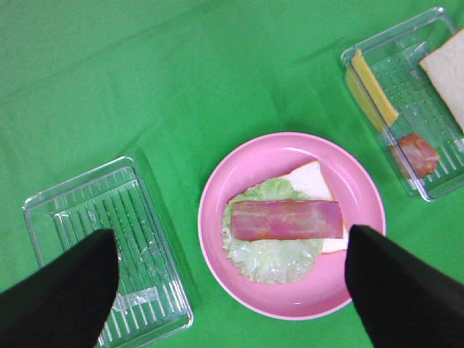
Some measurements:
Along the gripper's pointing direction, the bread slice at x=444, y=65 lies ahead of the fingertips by 13.3 inches.
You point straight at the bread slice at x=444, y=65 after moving 10.3 inches to the right and 0.9 inches up.
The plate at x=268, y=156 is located 12.9 inches from the end effector's fingertips.
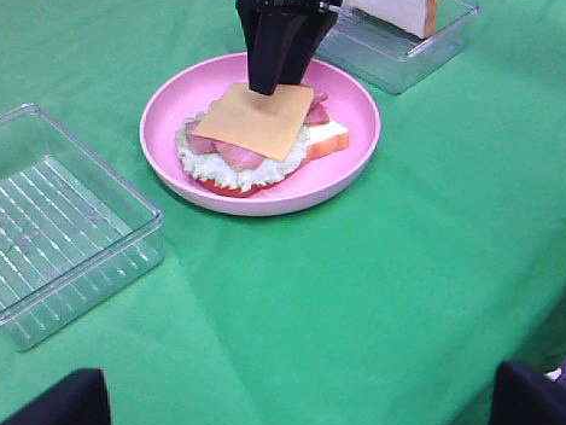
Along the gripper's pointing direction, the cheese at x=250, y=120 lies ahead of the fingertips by 16.6 inches.
